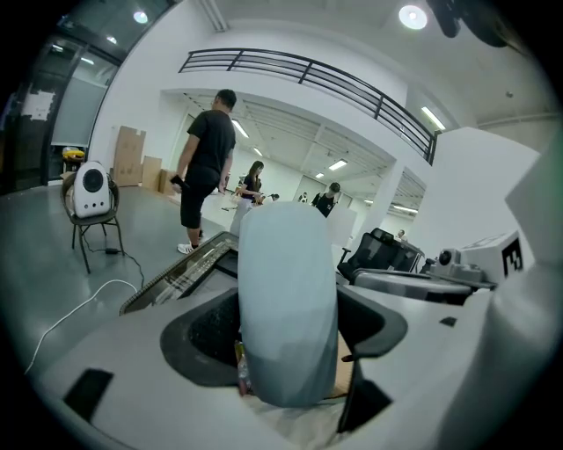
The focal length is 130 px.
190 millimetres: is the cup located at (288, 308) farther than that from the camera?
No.
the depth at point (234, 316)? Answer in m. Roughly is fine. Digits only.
0.09
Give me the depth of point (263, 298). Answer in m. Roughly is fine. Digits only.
0.08
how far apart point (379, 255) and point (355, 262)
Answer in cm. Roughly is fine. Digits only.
35
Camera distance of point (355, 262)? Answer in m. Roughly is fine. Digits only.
1.73
